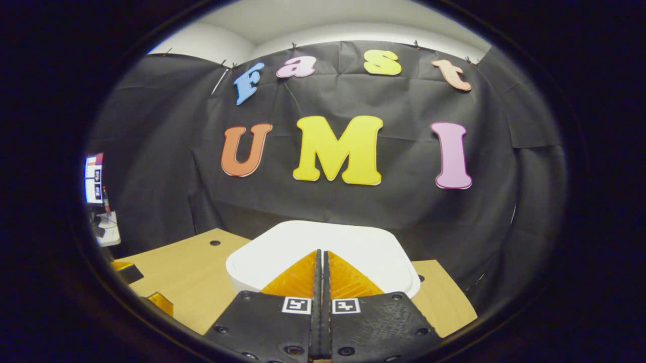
Give me the depth of the white lid @ (363, 247). I need it in millimeters. No need to be exact.
approx. 192 mm
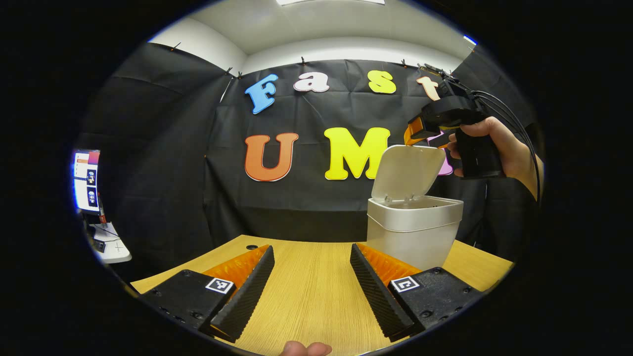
Give me the depth of the white desktop bin @ (414, 232). I need it in millimeters. No need to be exact.
approx. 206 mm
